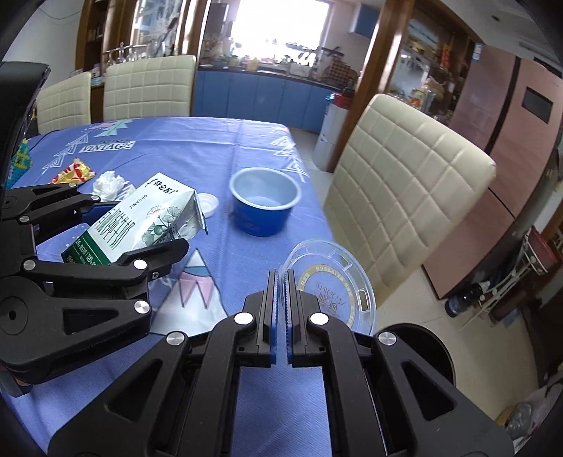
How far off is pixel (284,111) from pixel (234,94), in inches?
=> 29.4 inches.
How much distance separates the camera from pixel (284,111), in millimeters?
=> 2779 millimeters.
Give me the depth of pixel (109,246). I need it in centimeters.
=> 9.8 centimeters.
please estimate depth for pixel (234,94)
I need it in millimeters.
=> 2526 millimeters.
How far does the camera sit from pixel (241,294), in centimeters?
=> 20.4 centimeters.
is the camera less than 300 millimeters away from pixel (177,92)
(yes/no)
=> No.
